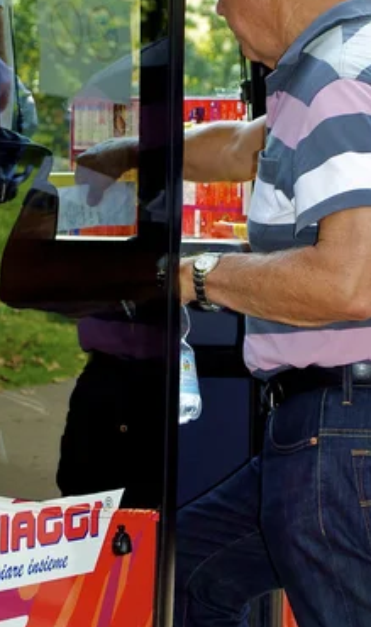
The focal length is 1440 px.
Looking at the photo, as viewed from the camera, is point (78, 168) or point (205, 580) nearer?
point (78, 168)

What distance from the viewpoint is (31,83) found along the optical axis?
206cm

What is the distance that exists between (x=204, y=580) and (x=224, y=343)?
1.52ft

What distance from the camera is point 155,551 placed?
2157 mm

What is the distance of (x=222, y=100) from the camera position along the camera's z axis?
9.38ft

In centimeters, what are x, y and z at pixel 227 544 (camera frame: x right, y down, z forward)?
(7, 41, 254)

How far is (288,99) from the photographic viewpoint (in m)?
2.26

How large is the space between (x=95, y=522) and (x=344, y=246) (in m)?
0.54

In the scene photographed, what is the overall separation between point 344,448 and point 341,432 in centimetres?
2

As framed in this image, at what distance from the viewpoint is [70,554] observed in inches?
81.0

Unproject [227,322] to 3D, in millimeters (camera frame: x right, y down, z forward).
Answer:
(80, 18, 2721)

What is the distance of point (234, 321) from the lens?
2.72m

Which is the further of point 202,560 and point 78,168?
point 202,560

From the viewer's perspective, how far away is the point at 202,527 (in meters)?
2.56

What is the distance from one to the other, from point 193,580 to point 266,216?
2.26 feet

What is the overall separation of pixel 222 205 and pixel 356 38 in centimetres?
73

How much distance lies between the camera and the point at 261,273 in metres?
2.20

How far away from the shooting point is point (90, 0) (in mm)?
2114

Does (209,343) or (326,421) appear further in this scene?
(209,343)

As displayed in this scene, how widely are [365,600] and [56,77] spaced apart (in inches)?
36.3

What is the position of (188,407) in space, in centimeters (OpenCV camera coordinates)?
(1, 15, 235)
